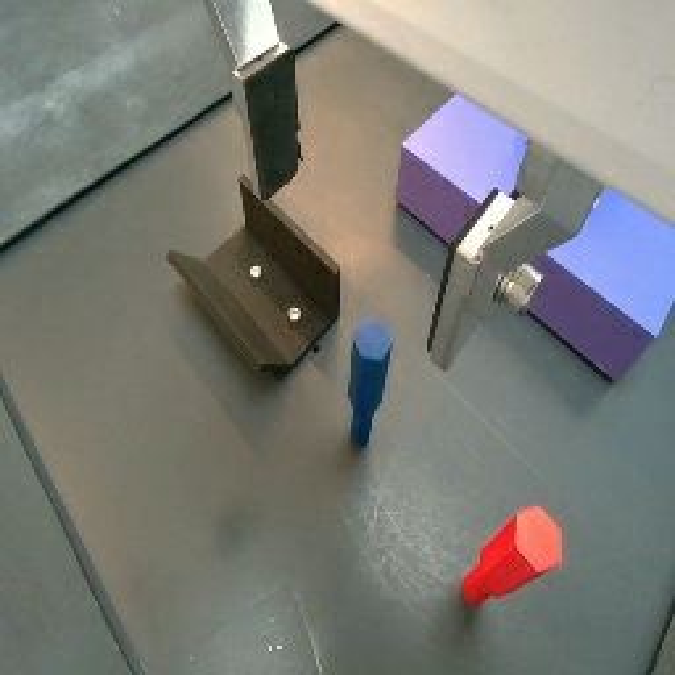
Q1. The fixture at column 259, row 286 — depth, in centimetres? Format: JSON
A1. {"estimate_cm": 36.5}

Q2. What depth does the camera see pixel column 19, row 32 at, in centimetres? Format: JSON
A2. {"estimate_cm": 38.7}

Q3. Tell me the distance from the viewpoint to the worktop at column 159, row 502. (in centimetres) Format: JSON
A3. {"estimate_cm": 29.0}

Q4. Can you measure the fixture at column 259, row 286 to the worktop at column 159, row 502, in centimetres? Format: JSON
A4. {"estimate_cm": 15.5}

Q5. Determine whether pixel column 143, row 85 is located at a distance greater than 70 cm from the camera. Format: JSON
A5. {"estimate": false}

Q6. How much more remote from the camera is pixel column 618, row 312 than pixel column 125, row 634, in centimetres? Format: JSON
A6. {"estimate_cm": 4.2}

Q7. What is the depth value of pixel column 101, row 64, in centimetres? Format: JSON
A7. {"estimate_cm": 42.4}

